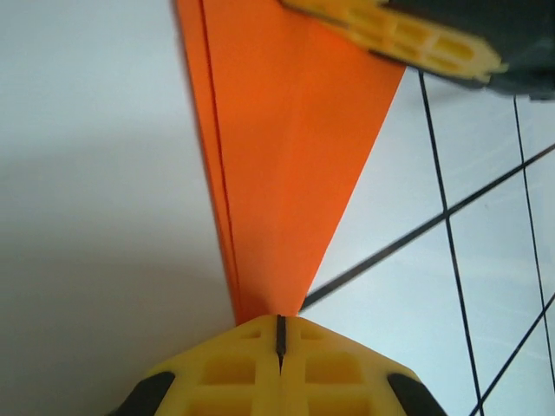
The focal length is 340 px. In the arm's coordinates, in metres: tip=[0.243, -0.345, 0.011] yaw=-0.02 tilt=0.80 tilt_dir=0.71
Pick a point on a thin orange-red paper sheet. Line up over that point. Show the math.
Thin orange-red paper sheet: at (293, 101)
Spot straight below the gripper: (270, 330)
Error right in the picture ≈ 0.008 m
Error up in the picture ≈ 0.067 m
Picture right, in the arm's axes = (cos(yaw), sin(yaw)) = (cos(-0.02), sin(-0.02)) = (1.000, -0.020)
Picture up, in the arm's axes = (-sin(yaw), cos(yaw)) = (0.020, 1.000)
Move = error right · picture right + error up · picture up = 0.008 · (1.000, -0.020) + 0.067 · (0.020, 1.000) = (0.009, 0.067) m
New position = tip + move = (0.243, -0.345) + (0.009, 0.067) = (0.252, -0.278) m
Length of the move = √(0.009² + 0.067²) = 0.068 m
Lined up to begin with (within 0.02 m)? 0.068 ≥ 0.02, so no
